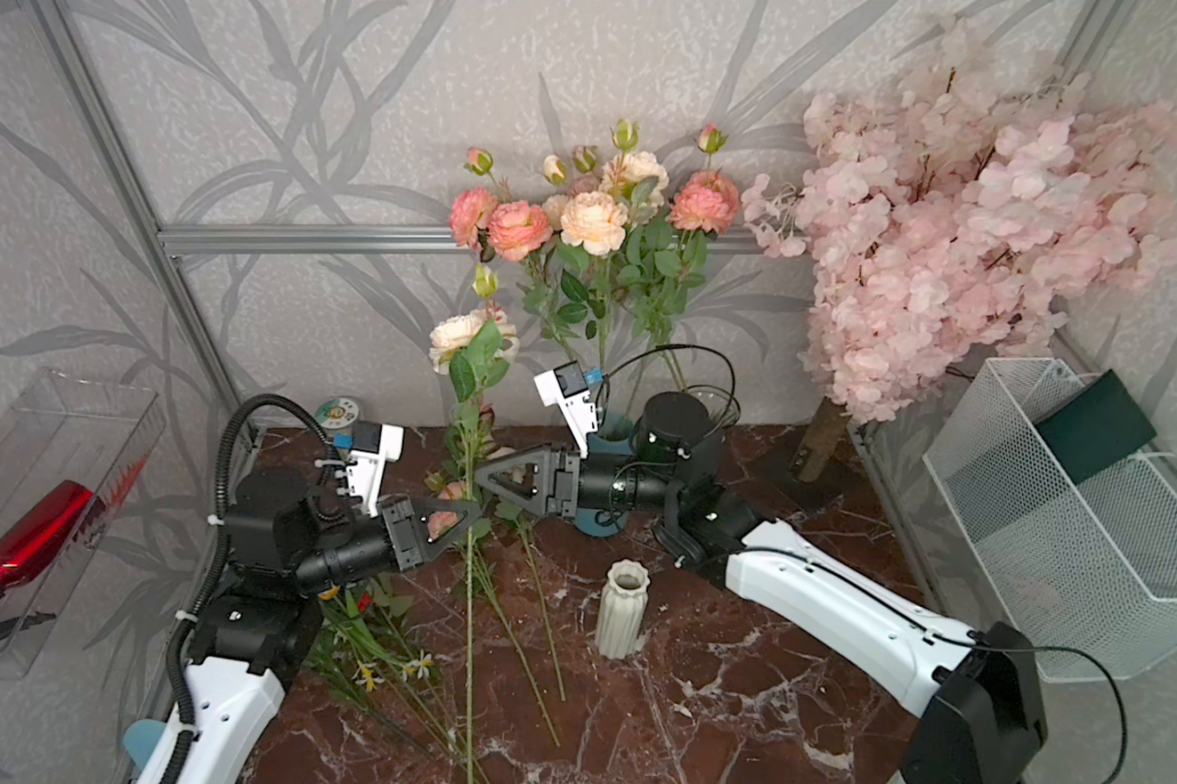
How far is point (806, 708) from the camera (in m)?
0.90
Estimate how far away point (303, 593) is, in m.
0.55
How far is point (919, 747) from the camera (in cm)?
47.0
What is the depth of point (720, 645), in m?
0.95
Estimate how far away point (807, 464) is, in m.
1.11
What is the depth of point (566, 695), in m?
0.90
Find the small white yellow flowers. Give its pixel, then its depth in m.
(362, 677), 0.853 m
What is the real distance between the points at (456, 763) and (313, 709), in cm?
21.3
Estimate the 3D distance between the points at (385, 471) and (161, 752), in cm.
28.5
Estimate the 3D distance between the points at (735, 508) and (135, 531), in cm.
84.2
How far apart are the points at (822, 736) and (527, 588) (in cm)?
45.4
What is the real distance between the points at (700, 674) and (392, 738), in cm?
43.4
